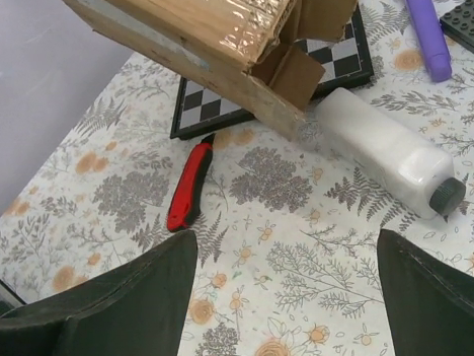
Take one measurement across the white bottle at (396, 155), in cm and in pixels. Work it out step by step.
True span ≈ 18.0 cm
Edge pixels: (323, 99), (458, 203)
Span in pixels = √((458 − 323)² + (203 − 99)²) = 170 px
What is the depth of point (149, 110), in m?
0.708
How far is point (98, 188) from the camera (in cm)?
64.8
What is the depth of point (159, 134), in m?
0.659
